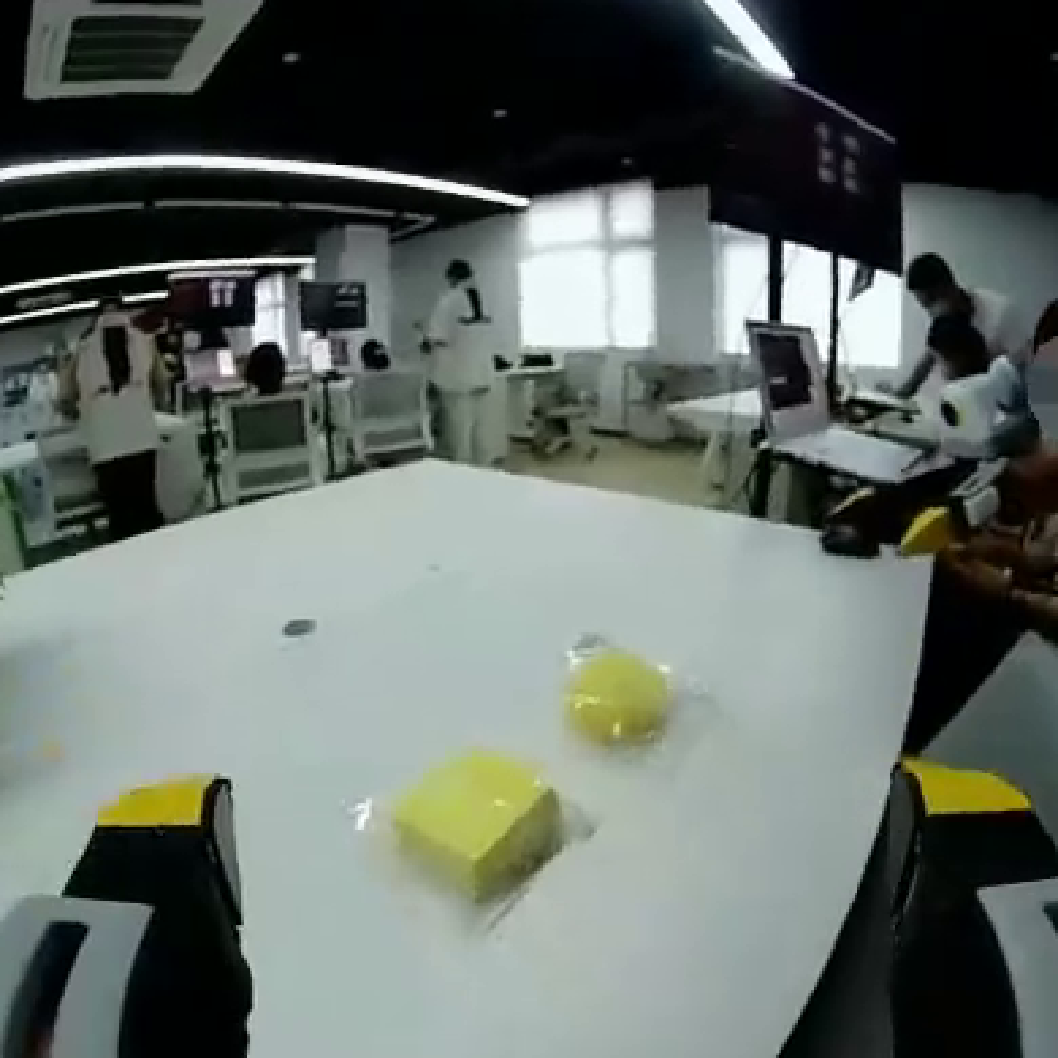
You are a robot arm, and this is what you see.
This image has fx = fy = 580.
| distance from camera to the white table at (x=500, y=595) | 69cm. |
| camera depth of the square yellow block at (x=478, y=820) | 30cm. |
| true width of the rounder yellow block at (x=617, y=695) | 9cm. |
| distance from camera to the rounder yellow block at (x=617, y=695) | 43cm. |
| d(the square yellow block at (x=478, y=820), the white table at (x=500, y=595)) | 40cm. |
